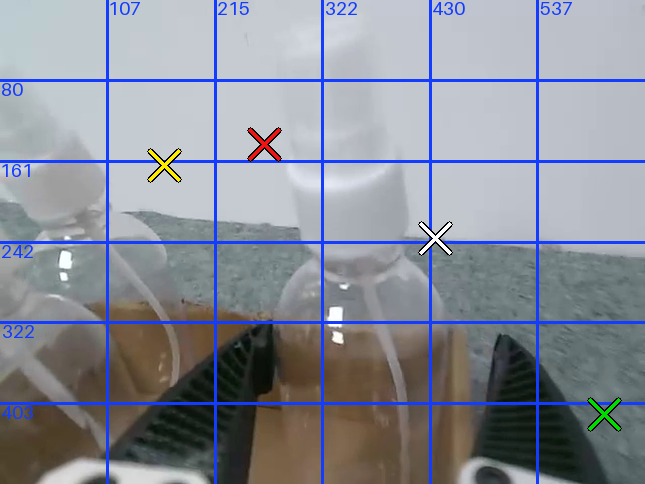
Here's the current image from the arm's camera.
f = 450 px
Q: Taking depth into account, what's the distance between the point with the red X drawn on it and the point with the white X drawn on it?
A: 13.2 centimeters
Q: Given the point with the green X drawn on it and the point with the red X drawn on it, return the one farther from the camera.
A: The point with the red X drawn on it
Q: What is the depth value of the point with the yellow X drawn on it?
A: 35.0 centimeters
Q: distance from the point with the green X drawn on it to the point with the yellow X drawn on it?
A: 31.8 centimeters
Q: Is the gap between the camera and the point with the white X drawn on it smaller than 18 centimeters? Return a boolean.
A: False
